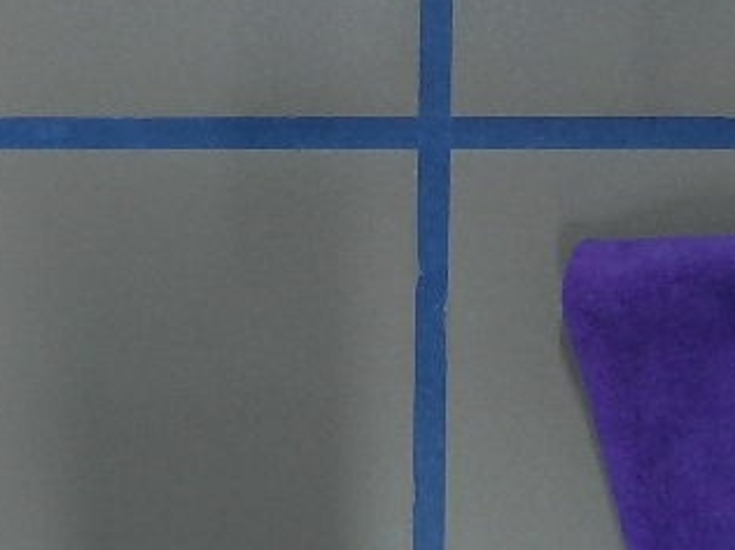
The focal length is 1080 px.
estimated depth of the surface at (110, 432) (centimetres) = 34.0
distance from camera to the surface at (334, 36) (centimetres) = 33.5
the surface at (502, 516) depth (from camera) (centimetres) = 32.8
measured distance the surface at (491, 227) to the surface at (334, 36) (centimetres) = 7.7
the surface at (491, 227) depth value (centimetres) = 33.0
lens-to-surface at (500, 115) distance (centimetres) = 33.0
